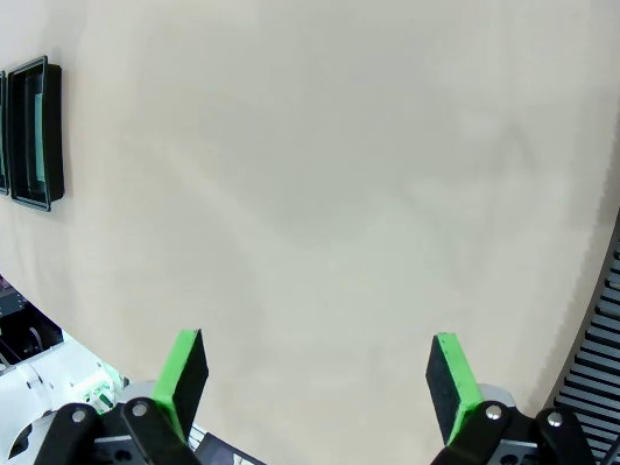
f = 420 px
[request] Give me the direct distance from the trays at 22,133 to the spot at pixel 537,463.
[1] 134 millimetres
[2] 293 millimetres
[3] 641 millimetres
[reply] [3] 641 millimetres
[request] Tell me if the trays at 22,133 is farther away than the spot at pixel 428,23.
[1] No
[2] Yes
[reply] [2] Yes
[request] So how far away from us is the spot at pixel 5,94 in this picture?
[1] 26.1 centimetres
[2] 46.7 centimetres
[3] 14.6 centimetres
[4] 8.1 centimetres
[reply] [2] 46.7 centimetres
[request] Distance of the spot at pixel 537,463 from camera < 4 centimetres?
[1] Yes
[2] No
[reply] [2] No
